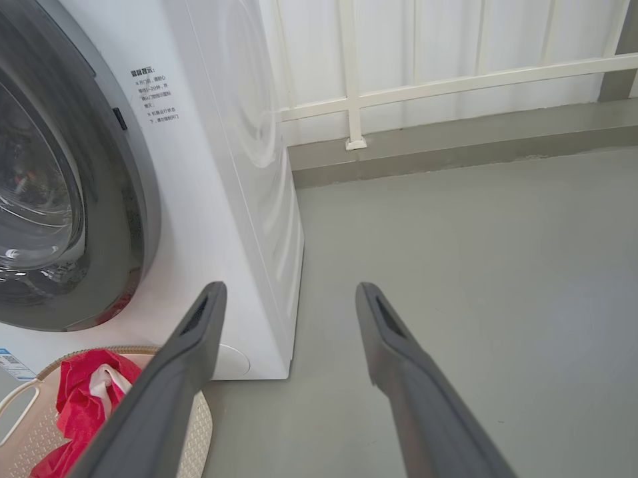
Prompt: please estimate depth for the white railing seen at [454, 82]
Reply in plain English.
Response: The white railing seen at [454, 82] sits about 1168 millimeters away.

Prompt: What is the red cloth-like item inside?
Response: A light-coloured basket

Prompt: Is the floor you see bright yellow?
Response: No, the floor is grey.

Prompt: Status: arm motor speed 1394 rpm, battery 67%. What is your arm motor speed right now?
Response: 1394 rpm

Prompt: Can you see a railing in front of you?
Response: Yes, there is a railing along the far side of the floor.

